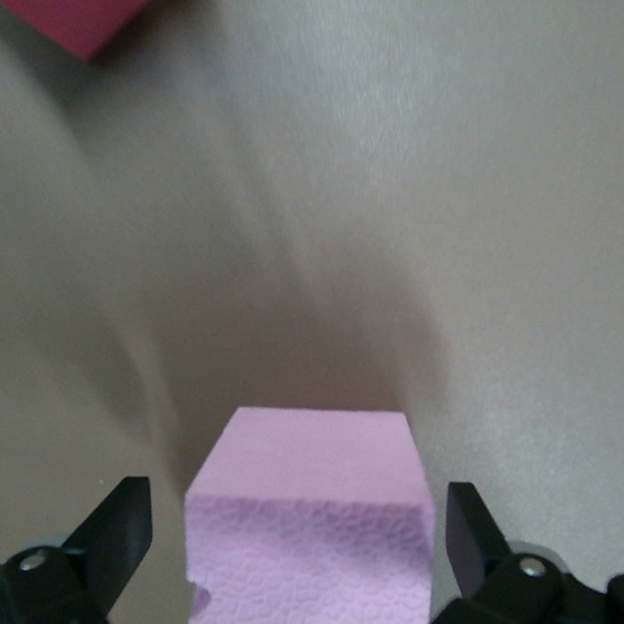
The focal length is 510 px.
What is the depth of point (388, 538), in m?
0.12
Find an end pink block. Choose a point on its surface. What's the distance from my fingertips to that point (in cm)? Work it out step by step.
Where the fingertips would meet: pixel (300, 508), depth: about 16.4 cm
End pink block: pixel (311, 507), depth: about 12.0 cm
Forward = object depth - fingertip depth = 12.0 - 16.4 = -4.4 cm
Right of the fingertips: about 0.5 cm
Down from the fingertips: about -1.7 cm
Straight-line distance = sqrt(forward^2 + right^2 + down^2) = sqrt((-4.4)^2 + 0.5^2 + (-1.7)^2) = 4.7 cm
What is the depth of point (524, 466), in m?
0.18
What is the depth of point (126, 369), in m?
0.18
